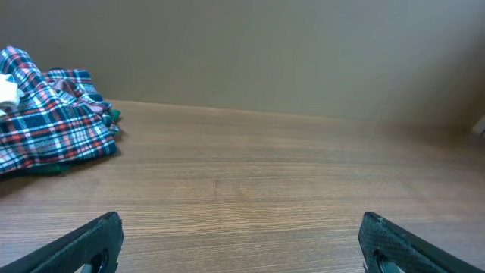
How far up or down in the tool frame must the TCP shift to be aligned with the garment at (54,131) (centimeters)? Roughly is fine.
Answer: down by 6
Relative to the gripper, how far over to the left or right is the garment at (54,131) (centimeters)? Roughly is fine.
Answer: left by 25
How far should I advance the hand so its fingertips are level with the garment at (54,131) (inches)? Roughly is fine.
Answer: 9
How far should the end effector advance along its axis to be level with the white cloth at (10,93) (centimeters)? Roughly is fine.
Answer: 23
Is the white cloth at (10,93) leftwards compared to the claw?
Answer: Yes.
